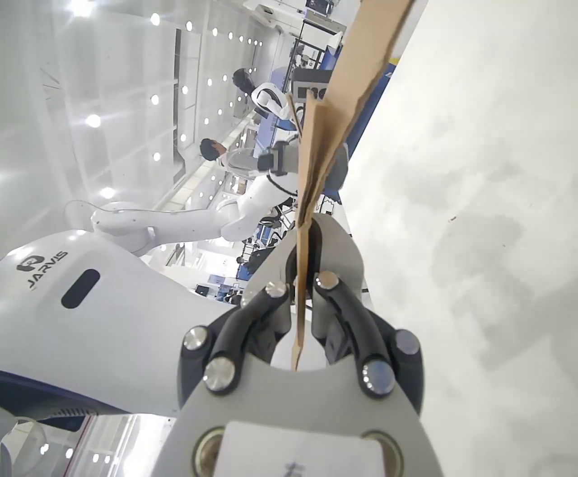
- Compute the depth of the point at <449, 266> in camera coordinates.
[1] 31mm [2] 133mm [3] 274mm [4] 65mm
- [3]
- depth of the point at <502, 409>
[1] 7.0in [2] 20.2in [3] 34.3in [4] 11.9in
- [1]
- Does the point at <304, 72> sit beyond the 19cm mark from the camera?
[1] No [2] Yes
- [2]
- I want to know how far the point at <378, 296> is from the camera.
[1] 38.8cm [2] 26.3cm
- [1]
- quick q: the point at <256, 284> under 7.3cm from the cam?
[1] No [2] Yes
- [1]
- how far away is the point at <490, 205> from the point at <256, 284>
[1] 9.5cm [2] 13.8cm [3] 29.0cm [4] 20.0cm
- [3]
